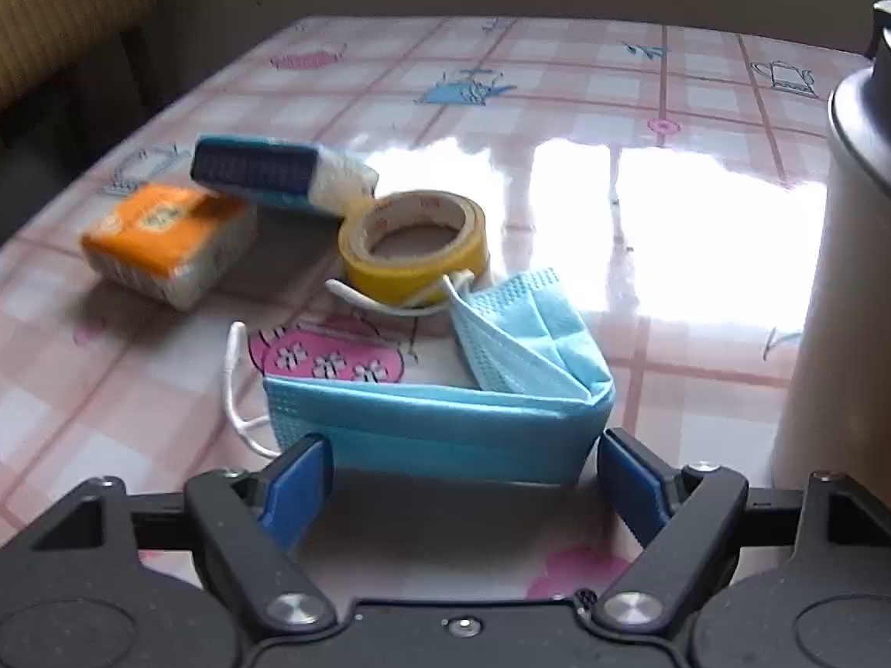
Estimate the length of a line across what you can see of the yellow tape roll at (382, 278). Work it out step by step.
True size ≈ 5.4 cm
Opposite edges: (344, 264), (484, 224)
Apparent size = √((484 - 344)² + (264 - 224)²) = 146 px
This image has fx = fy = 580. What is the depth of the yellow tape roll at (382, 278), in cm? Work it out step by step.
Distance = focal length × true size / apparent size = 580 × 5.4 / 146 = 21.5 cm
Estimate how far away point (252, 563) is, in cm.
6.4
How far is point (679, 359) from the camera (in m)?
0.180
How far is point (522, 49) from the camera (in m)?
0.398
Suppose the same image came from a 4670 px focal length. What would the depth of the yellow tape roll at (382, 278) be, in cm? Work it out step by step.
Distance = focal length × true size / apparent size = 4670 × 5.4 / 146 = 172.7 cm
